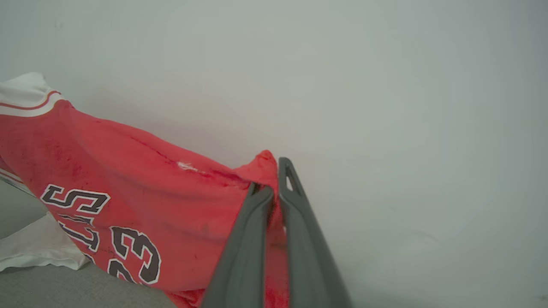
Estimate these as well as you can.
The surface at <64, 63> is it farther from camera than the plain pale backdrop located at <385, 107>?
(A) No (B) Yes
B
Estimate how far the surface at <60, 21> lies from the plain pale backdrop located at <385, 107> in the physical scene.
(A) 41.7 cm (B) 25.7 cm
A
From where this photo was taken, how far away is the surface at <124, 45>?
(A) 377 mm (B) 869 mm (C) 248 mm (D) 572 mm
C
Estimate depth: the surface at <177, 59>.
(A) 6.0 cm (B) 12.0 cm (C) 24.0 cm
C
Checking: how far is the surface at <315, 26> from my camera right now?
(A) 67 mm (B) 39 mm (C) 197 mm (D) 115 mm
C
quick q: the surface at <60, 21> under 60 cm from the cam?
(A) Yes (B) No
A
